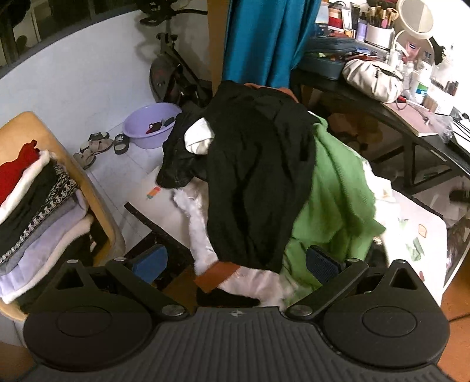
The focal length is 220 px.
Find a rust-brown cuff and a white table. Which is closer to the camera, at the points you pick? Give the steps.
Rust-brown cuff: pixel (219, 273), depth ≈ 38.8 cm
White table: pixel (423, 226), depth ≈ 48.6 cm
Comparison: 38.8 < 48.6
Answer: rust-brown cuff
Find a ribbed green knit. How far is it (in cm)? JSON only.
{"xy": [338, 194], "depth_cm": 31.8}
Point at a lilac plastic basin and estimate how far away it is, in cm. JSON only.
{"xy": [148, 120], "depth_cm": 157.4}
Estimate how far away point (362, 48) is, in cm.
59.7
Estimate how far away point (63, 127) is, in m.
1.29
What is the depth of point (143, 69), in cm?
154.8
